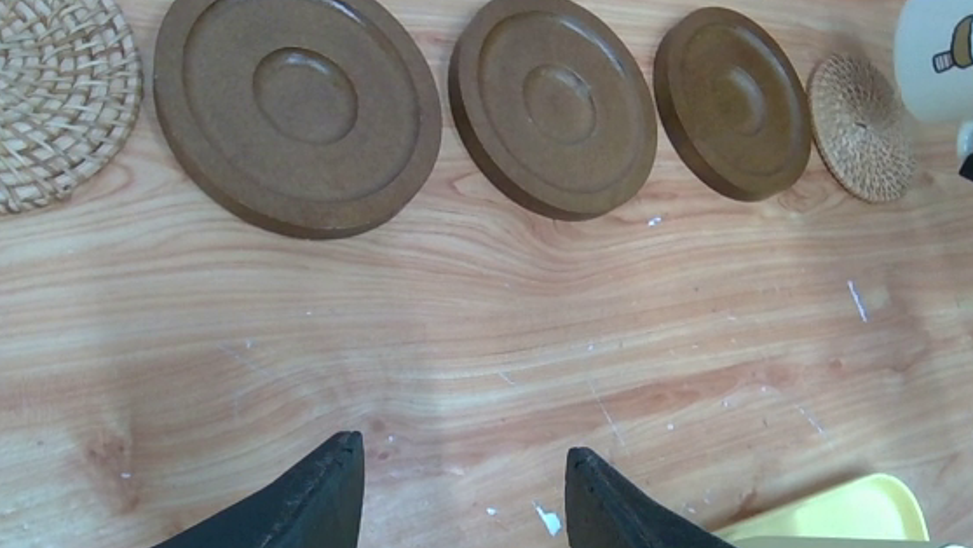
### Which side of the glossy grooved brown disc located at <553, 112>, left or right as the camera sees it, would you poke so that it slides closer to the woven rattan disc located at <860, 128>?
Left.

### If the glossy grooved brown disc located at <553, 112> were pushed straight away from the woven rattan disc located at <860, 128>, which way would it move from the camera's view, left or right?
Left.

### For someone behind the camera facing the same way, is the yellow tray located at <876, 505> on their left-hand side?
No.

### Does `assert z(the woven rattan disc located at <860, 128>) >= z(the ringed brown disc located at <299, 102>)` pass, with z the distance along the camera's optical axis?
Yes.

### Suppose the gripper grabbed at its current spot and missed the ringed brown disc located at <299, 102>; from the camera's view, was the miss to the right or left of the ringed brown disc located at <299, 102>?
Right.

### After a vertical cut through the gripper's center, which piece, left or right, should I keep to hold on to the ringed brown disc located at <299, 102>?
Left.

